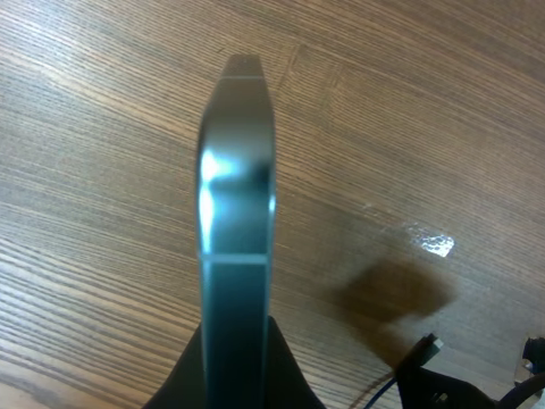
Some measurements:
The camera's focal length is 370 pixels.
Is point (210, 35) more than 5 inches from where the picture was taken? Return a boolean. true
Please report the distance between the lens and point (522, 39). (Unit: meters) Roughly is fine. 0.31 meters or so.
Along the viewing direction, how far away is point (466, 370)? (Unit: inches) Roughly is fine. Point (466, 370) sits about 14 inches away.
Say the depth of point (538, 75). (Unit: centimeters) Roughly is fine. Close to 32 centimeters.
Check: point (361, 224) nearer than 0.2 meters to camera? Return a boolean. false
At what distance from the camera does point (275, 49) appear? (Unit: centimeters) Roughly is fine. Depth: 28 centimeters.
